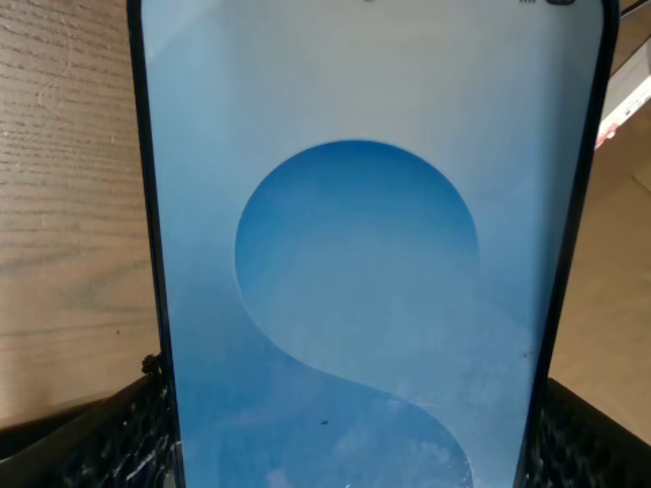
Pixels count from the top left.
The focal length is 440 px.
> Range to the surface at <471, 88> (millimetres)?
68 millimetres
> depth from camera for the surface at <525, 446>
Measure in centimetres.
8.7 centimetres
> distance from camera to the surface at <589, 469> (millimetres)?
67 millimetres
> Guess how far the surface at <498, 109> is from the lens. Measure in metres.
0.068 metres
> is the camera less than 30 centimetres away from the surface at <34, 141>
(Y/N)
Y
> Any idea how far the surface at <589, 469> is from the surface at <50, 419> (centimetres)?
39.0 centimetres
